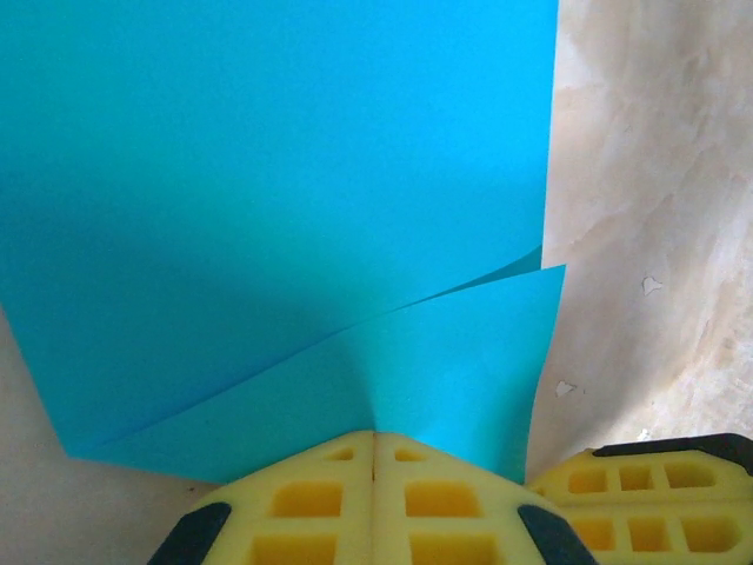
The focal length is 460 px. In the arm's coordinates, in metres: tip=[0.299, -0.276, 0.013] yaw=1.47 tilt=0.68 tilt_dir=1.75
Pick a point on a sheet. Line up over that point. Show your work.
Sheet: pixel (295, 177)
Going straight down, the gripper lands at: (372, 455)
Offset right in the picture ≈ -0.016 m
Offset up in the picture ≈ 0.056 m
Picture right, in the arm's axes = (cos(yaw), sin(yaw)) = (cos(1.47), sin(1.47)) = (0.101, 0.995)
Picture up, in the arm's axes = (-sin(yaw), cos(yaw)) = (-0.995, 0.101)
Move = offset right × picture right + offset up × picture up = -0.016 × (0.101, 0.995) + 0.056 × (-0.995, 0.101) = (-0.057, -0.010) m
New position = tip + move = (0.299, -0.276) + (-0.057, -0.010) = (0.242, -0.286) m
Distance to move = √((-0.057)² + (-0.010)²) = 0.058 m
Lined up already (within 0.02 m)? 0.058 ≥ 0.02, so no
